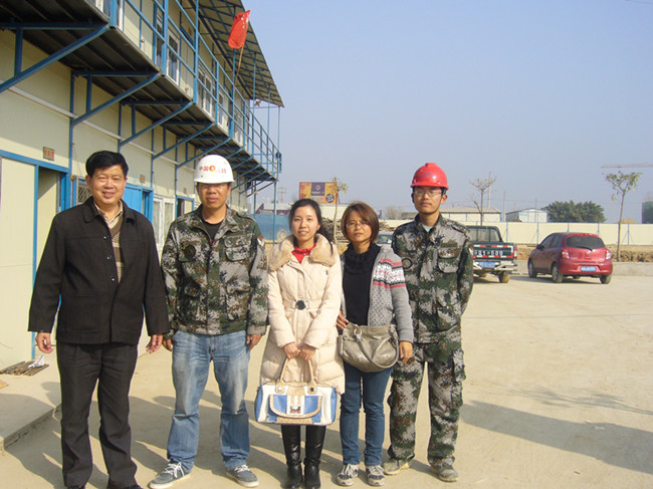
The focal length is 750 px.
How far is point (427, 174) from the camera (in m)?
4.205
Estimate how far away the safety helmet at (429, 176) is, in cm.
428.0
